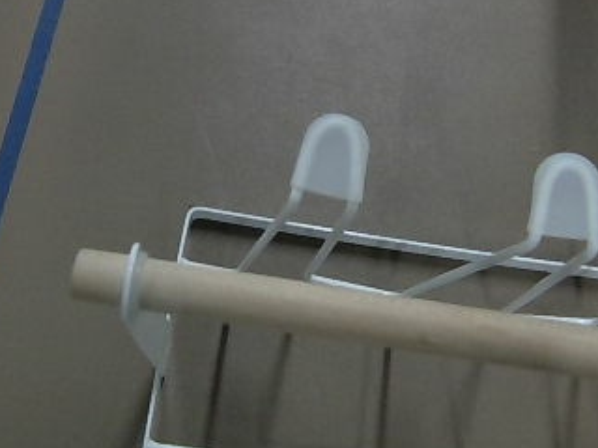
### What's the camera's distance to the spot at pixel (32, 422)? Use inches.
14.6 inches

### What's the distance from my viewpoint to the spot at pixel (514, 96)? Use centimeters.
43.2 centimeters

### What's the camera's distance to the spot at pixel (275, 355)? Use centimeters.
38.7 centimeters

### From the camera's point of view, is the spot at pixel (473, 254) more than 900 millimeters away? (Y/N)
N

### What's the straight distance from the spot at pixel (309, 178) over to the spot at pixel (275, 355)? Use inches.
6.2 inches

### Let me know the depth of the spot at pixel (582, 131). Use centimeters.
43.0 centimeters

